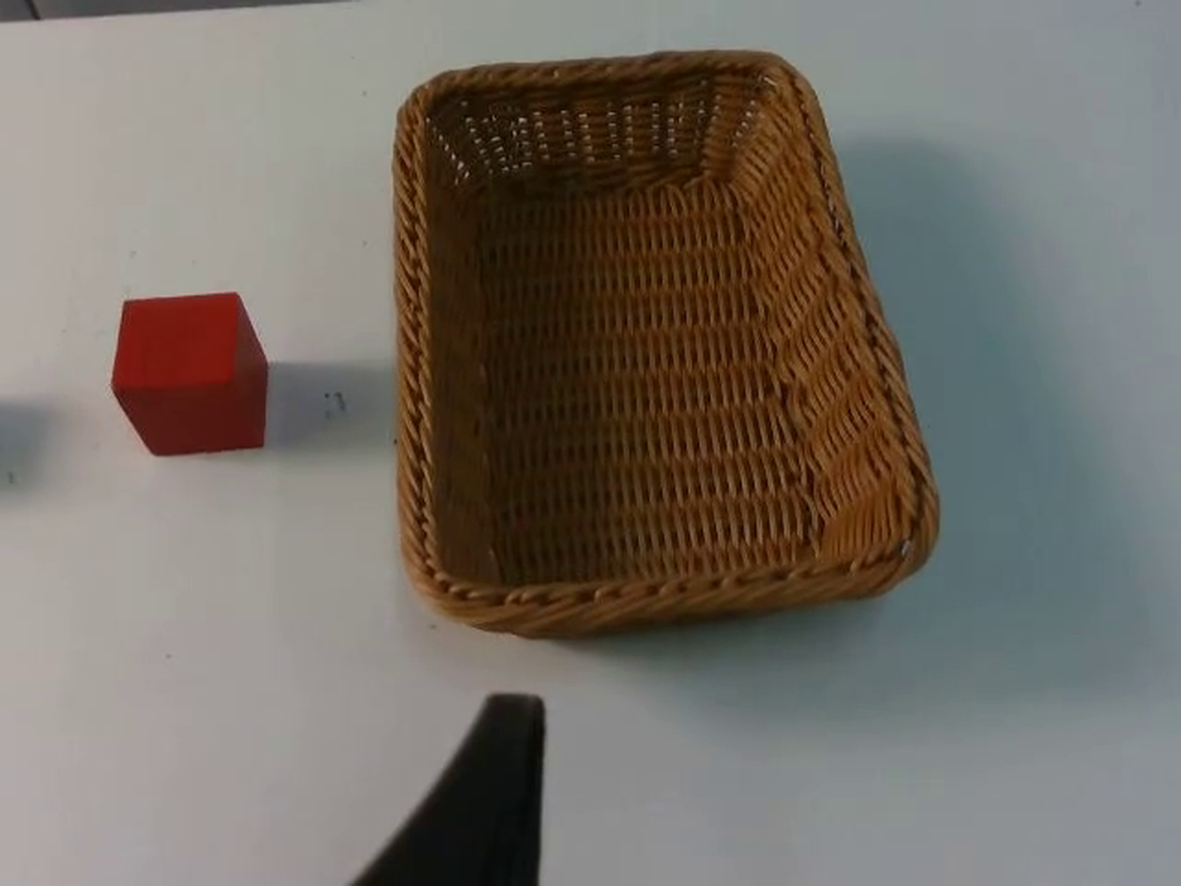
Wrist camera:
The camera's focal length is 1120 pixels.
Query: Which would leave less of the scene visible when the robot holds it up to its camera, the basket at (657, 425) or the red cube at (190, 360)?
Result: The basket
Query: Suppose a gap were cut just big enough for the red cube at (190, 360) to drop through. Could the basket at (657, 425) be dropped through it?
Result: No
